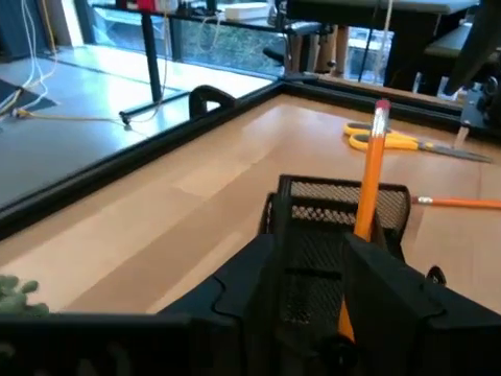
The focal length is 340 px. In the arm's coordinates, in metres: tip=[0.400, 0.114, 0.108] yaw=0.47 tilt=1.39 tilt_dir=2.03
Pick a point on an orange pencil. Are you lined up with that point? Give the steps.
Orange pencil: at (371, 168)
Where the gripper would land if it went straight down: below the picture
Error right in the picture ≈ 0.038 m
Error up in the picture ≈ 0.062 m
Picture right, in the arm's axes = (cos(yaw), sin(yaw)) = (cos(0.47), sin(0.47)) = (0.892, 0.453)
Picture up, in the arm's axes = (-sin(yaw), cos(yaw)) = (-0.453, 0.892)
Move = error right × picture right + error up × picture up = 0.038 × (0.892, 0.453) + 0.062 × (-0.453, 0.892) = (0.006, 0.073) m
Target = tip + move = (0.400, 0.114) + (0.006, 0.073) = (0.406, 0.187) m
Distance to move = √(0.006² + 0.073²) = 0.073 m
Lined up (within 0.02 m)? 0.073 ≥ 0.02, so no
